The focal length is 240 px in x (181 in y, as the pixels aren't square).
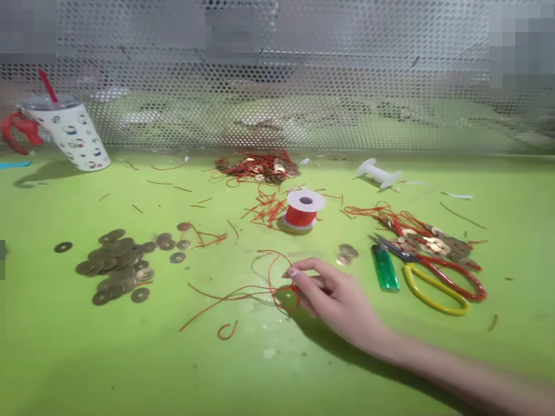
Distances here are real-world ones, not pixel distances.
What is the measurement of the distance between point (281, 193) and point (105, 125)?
0.573 meters

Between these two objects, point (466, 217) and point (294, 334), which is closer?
point (294, 334)

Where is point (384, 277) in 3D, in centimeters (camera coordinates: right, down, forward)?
(14.7, 12.8, 36.9)

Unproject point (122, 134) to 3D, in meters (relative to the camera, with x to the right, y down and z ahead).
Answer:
(-0.428, -0.271, 0.602)

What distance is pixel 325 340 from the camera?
0.969 feet

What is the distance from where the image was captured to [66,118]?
36.8 cm

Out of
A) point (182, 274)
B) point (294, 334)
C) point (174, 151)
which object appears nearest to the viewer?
point (294, 334)

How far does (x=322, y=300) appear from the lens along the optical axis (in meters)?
0.271

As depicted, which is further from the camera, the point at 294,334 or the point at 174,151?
the point at 174,151

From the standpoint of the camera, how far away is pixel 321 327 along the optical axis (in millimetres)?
305

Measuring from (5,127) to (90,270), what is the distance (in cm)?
36.2

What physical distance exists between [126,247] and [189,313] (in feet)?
0.539

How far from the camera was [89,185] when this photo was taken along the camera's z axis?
17.77 inches

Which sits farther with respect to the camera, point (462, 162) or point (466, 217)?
point (462, 162)

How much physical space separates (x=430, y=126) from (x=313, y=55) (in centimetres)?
53.8

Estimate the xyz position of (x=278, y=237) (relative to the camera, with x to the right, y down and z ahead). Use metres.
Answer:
(-0.001, 0.064, 0.407)

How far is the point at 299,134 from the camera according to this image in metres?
0.717

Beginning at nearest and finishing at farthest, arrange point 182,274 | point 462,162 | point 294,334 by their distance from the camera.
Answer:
1. point 294,334
2. point 182,274
3. point 462,162

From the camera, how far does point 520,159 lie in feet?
2.320

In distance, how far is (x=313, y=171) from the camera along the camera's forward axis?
576 millimetres

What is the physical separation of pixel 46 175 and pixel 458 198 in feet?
2.890

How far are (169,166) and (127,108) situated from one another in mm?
355

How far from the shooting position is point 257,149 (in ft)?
2.013
